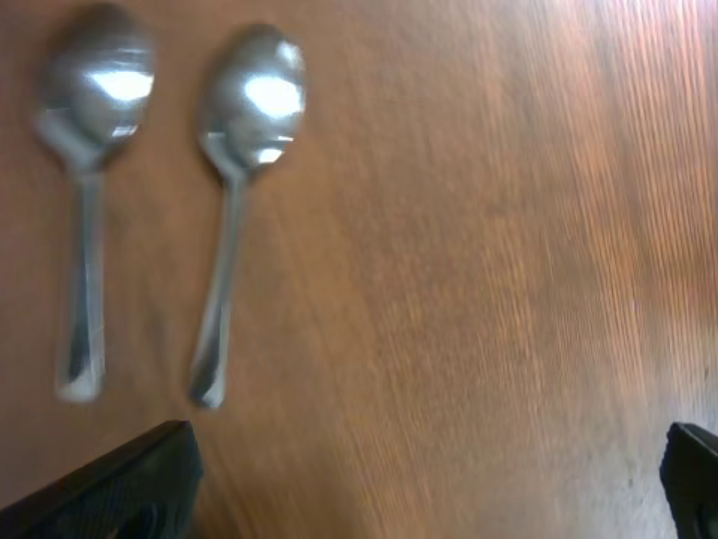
Turned upside down by a half turn, would the image show the shiny metal handle near 208,382 in its right half?
yes

If a loop walks image rows from top to bottom, which of the shiny metal handle near 208,382 or the spoon near 255,99 does it hit last?
the shiny metal handle

To place a caption next to the shiny metal handle near 208,382 outside the gap between the shiny metal handle near 208,382 and the gripper, should it sit to the right or left of the shiny metal handle near 208,382?
left

